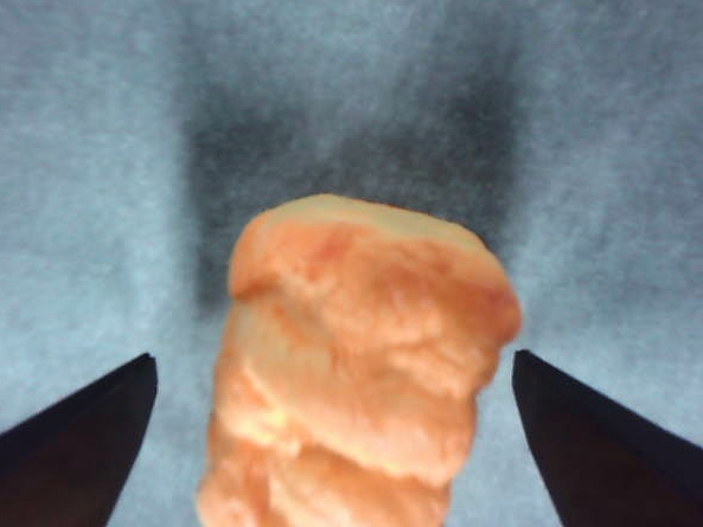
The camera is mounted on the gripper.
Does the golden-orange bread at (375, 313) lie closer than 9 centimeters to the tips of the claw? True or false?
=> True
